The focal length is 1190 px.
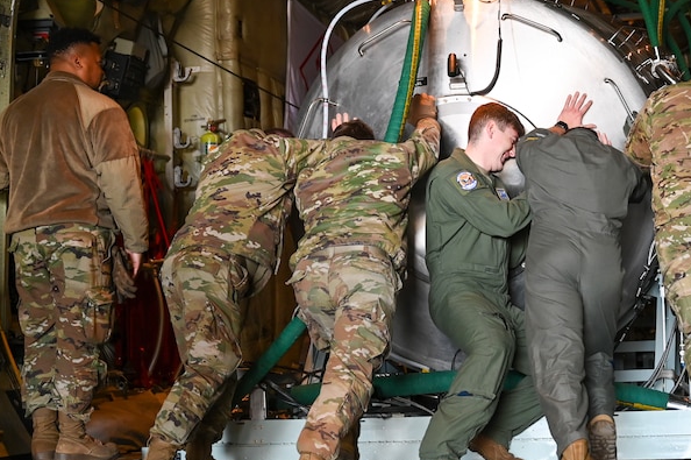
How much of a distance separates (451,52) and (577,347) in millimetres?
1794

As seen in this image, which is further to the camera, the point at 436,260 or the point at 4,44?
the point at 4,44

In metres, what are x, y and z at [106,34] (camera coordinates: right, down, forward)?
(-1.39, -1.14, 7.01)

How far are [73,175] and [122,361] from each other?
80.5 inches

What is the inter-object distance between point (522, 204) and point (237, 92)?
3241mm

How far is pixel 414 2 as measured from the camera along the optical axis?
19.2 ft

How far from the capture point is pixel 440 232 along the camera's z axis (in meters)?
5.12

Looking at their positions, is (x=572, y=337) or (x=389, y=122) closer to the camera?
(x=572, y=337)

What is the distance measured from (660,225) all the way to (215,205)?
6.09 ft

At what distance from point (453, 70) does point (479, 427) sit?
1.86 metres

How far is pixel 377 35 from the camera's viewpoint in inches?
235

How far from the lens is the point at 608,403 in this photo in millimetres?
4889

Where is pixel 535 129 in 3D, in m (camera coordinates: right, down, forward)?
(0.84, -0.44, 5.21)

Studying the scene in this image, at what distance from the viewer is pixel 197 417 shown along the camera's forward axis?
4.62 meters

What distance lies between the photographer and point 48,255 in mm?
5394

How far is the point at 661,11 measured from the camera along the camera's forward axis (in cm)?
622

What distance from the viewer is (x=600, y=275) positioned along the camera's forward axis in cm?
473

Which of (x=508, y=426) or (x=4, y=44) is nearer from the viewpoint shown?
(x=508, y=426)

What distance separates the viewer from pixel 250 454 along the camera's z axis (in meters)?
5.41

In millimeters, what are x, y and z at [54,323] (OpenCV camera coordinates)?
(-1295, 413, 5443)

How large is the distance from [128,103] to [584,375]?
150 inches
